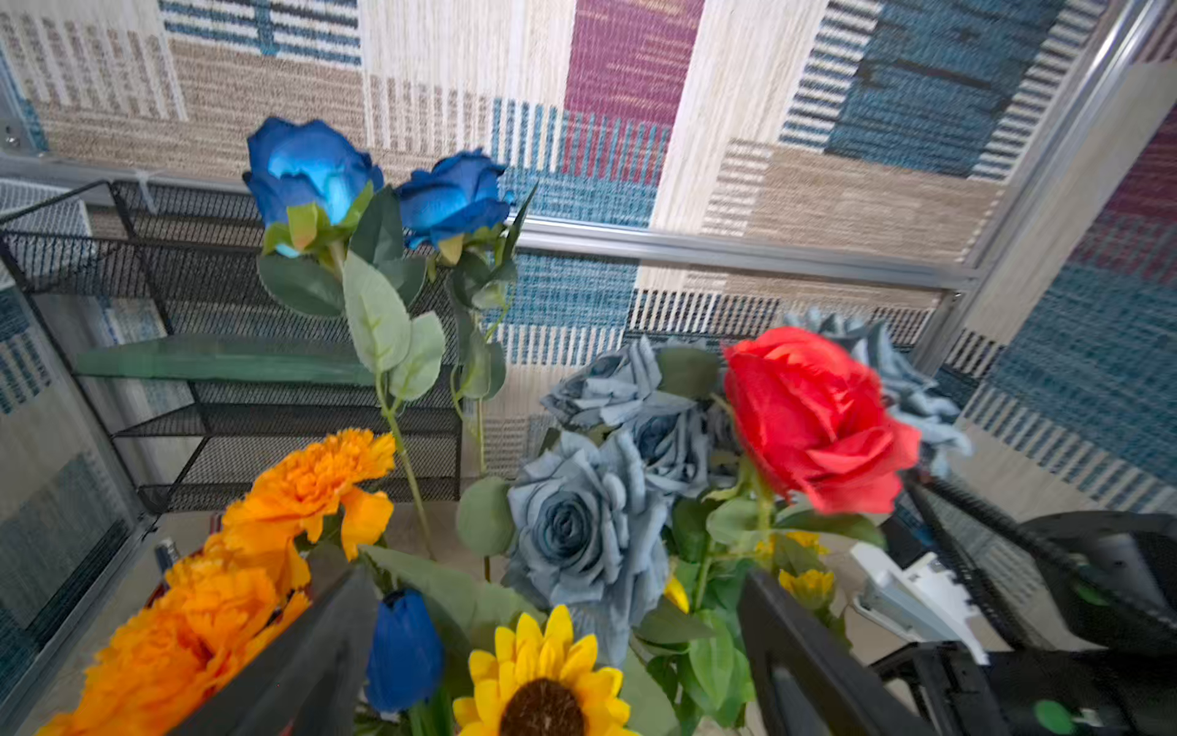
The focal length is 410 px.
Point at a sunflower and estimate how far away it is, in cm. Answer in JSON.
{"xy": [540, 685], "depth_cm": 17.0}
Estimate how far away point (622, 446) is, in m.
0.204
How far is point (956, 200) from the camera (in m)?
0.611
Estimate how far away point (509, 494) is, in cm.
21.2
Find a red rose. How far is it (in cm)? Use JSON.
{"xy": [815, 420], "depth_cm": 15.9}
